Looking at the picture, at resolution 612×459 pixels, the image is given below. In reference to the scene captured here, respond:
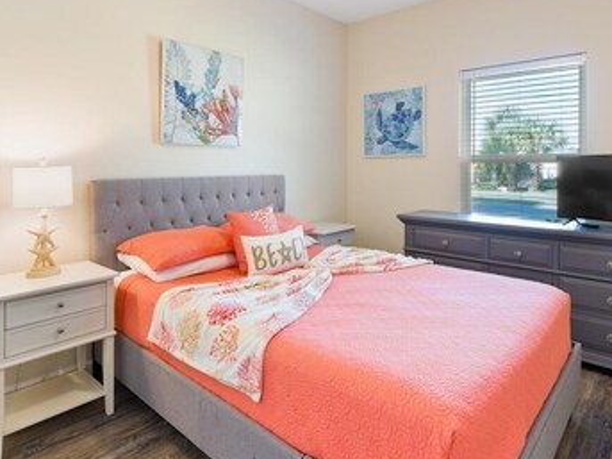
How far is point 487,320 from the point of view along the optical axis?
1.87 meters

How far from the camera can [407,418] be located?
1232 millimetres

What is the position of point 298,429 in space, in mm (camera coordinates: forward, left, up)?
(1477, 34, -662)

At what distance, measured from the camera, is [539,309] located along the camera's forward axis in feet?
6.71

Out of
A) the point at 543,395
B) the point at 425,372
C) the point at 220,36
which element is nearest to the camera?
the point at 425,372

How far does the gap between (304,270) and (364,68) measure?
8.62ft

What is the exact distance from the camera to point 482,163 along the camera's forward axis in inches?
151

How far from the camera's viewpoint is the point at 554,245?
3020 mm

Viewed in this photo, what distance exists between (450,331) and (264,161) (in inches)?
92.7

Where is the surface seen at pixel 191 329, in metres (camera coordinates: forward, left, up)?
(1.89, 0.51, -0.44)

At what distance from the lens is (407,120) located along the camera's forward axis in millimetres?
4100

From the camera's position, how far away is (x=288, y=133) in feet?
12.7

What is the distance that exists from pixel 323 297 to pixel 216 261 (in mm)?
813

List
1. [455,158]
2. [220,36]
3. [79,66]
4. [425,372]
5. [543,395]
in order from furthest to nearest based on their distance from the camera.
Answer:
1. [455,158]
2. [220,36]
3. [79,66]
4. [543,395]
5. [425,372]

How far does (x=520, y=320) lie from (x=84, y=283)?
198cm

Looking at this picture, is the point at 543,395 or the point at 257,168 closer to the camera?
the point at 543,395

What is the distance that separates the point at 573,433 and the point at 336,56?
3591 mm

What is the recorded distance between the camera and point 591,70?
3.24 meters

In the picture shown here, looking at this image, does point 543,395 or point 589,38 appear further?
point 589,38

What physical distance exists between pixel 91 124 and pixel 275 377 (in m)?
1.93

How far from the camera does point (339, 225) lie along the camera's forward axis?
164 inches

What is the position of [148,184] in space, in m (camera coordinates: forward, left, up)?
(2.76, 1.04, 0.30)

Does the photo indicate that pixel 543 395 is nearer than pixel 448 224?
Yes
